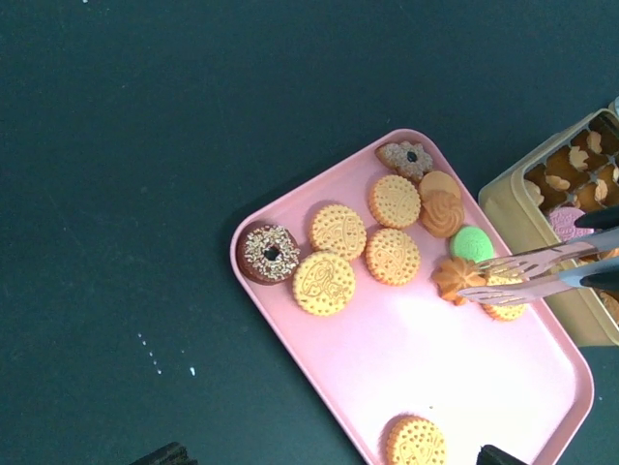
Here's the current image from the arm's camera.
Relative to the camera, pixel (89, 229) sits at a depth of 28.5 cm.
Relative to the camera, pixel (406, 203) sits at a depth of 35.6 cm.
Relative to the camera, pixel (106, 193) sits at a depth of 29.5 cm.
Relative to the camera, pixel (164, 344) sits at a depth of 28.0 cm.
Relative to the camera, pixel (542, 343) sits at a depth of 37.5 cm.
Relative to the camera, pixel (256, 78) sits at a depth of 35.8 cm.
